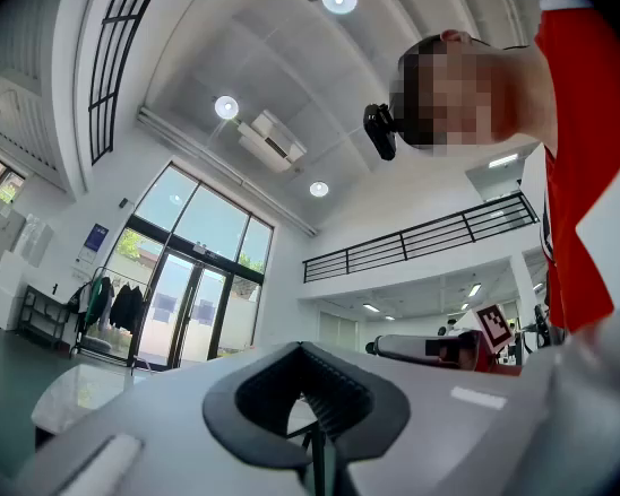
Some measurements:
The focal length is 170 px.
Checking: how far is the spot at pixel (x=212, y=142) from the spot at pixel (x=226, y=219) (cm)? Around 229.2cm, point to point.
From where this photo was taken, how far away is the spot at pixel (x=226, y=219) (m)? Its depth is about 4.426m.
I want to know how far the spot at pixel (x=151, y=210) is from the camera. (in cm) 282.4cm from the camera.
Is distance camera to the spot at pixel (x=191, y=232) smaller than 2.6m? no
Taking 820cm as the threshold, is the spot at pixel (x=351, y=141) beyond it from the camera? no
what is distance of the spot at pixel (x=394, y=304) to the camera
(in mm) Somewhere near 5833mm.
